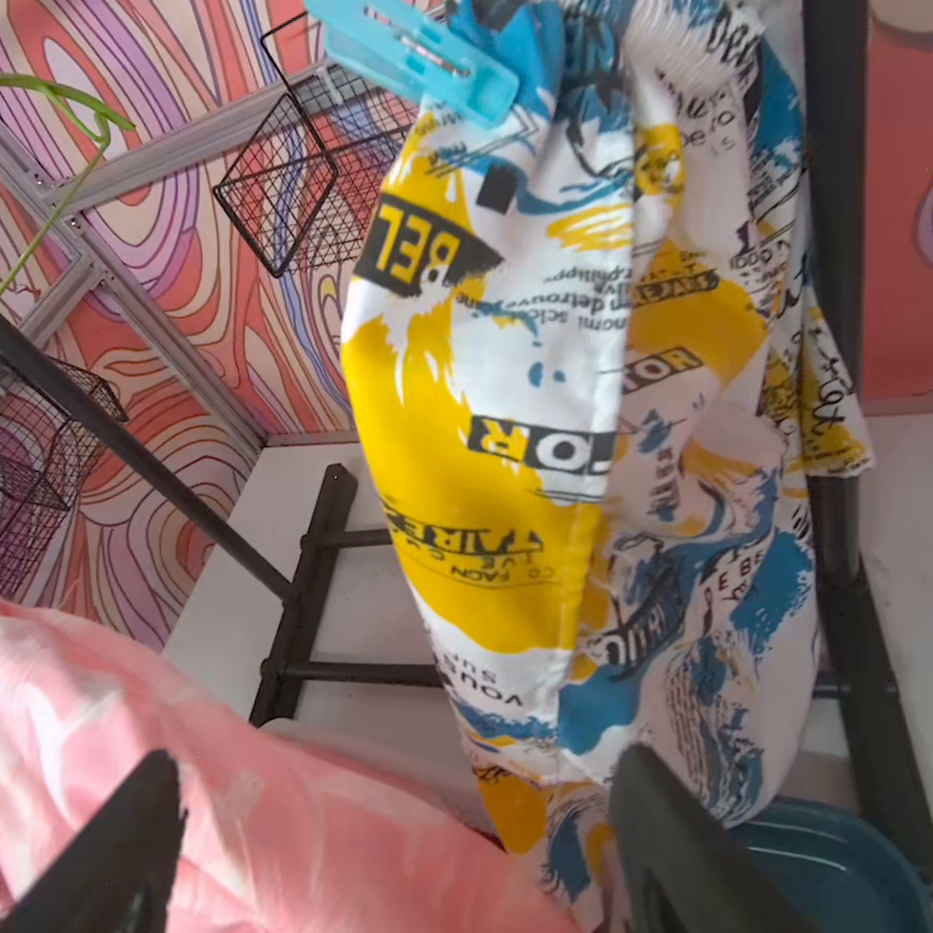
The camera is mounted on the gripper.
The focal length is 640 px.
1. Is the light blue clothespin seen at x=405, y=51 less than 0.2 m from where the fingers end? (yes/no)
Yes.
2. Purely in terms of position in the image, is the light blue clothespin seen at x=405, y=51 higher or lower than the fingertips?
Higher.
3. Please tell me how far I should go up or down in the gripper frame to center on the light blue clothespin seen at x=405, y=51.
Up by 0.093 m.
